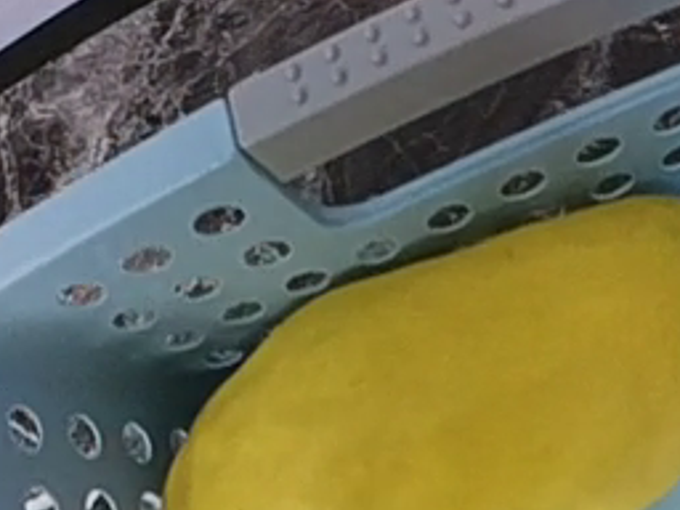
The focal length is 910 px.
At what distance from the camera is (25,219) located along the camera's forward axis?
0.476 feet

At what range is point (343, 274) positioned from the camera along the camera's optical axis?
0.173 metres

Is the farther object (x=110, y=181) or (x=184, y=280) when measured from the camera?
(x=184, y=280)

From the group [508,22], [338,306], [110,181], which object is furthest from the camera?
[338,306]

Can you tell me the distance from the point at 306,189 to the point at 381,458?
0.144 ft

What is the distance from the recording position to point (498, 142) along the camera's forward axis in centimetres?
15.0

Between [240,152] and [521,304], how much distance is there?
51mm

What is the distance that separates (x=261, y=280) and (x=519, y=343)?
0.051 meters

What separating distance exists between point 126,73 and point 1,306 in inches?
5.10

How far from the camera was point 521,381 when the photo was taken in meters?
0.137

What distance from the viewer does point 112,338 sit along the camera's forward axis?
0.553ft

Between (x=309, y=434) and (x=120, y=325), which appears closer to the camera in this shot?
(x=309, y=434)

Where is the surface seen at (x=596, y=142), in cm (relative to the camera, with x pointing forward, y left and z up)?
(15.7, -4.5, 2.1)

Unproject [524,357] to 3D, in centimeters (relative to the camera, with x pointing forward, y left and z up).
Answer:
(13.8, -2.9, -1.6)

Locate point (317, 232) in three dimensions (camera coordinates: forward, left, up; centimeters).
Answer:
(15.6, 0.4, 0.4)

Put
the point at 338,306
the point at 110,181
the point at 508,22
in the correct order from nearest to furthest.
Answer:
the point at 508,22
the point at 110,181
the point at 338,306

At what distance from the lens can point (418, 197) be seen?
0.514ft

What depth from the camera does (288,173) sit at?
0.140 metres

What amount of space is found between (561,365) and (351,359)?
0.034 metres

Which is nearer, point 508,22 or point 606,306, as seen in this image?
point 508,22

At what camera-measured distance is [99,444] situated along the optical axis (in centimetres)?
16.7

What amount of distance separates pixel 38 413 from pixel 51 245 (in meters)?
0.033

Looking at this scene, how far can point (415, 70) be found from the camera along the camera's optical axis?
125mm
